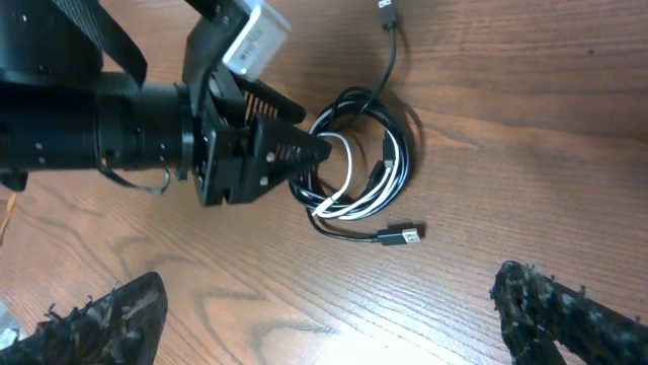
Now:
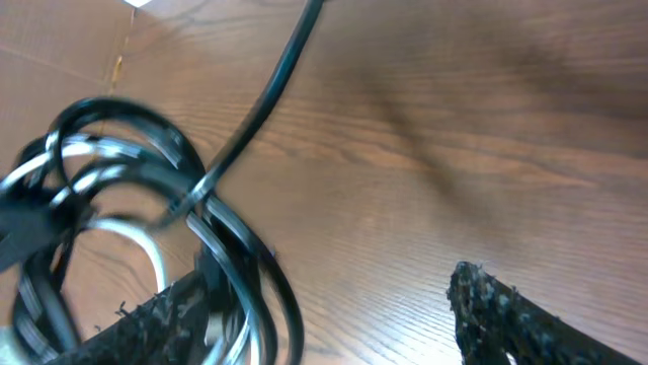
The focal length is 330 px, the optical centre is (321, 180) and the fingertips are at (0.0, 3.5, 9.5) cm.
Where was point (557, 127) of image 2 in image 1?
[452, 98]
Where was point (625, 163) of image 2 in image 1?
[498, 129]
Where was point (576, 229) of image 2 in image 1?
[459, 184]
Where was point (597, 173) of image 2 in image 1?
[479, 138]
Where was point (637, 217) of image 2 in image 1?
[502, 173]
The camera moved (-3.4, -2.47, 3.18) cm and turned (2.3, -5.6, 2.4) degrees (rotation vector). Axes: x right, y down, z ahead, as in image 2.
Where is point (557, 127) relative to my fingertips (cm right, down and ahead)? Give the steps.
Same point in image 1: (452, 98)
Lens distortion: small
Corrected for the turn = (452, 98) rotated by (-2.3, 5.6, -2.4) degrees = (486, 102)
Disparity in x = 486 - 557 = -71 px
Pixels from centre = 486 - 321 = 165 px
Depth = (focal length * move right - pixels from centre * move ahead) / disparity = (330 * (-3.4) - 165 * 3.18) / (-71) = (-1122 - 524.7) / (-71) = -1646.7 / (-71) = 23.2 cm
Right of the camera ~ 16.9 cm
Down from the camera ~ -3.8 cm
From the fingertips = (right, down, depth) - fingertips = (16.9, -3.8, 23.2) - (0.0, 3.5, 9.5) = (16.9, -7.3, 13.7) cm
Is that point where the fingertips would close? no
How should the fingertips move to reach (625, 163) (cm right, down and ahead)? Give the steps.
Same point in image 1: (498, 129)
Lens distortion: small
Corrected for the turn = (498, 129) rotated by (-2.3, 5.6, -2.4) degrees = (539, 131)
Disparity in x = 539 - 625 = -86 px
Pixels from centre = 539 - 321 = 218 px
Depth = (focal length * move right - pixels from centre * move ahead) / disparity = (330 * (-3.4) - 218 * 3.18) / (-86) = (-1122 - 693.24) / (-86) = -1815.24 / (-86) = 21.1 cm
Right of the camera ~ 19.7 cm
Down from the camera ~ -1.1 cm
From the fingertips = (right, down, depth) - fingertips = (19.7, -1.1, 21.1) - (0.0, 3.5, 9.5) = (19.7, -4.6, 11.6) cm
Is that point where the fingertips would close? no
